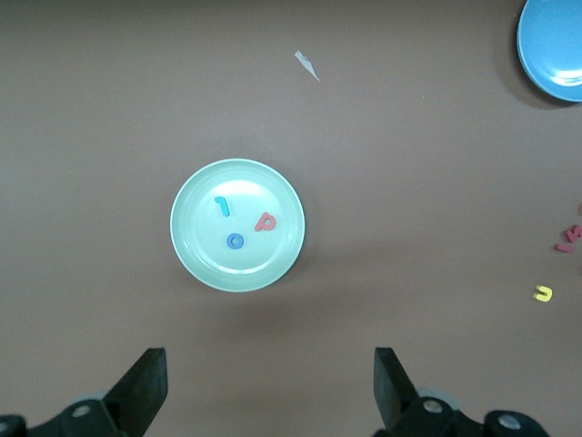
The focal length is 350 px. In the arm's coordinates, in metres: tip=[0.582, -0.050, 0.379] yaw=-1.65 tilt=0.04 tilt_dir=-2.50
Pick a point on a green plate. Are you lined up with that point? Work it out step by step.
Green plate: at (201, 257)
Spot straight below the gripper: (280, 233)
Gap right in the image ≈ -0.120 m
Gap up in the image ≈ -0.031 m
Image right, in the arm's axes = (cos(yaw), sin(yaw)) = (cos(-1.65), sin(-1.65)) = (-0.079, -0.997)
Image up, in the arm's axes = (-sin(yaw), cos(yaw)) = (0.997, -0.079)
Move = gap right × image right + gap up × image up = -0.120 × (-0.079, -0.997) + (-0.031) × (0.997, -0.079) = (-0.021, 0.122) m
Target = tip + move = (0.582, -0.050) + (-0.021, 0.122) = (0.561, 0.072) m
Length of the move = √((-0.021)² + 0.122²) = 0.124 m
Lined up (within 0.02 m)? 0.124 ≥ 0.02, so no
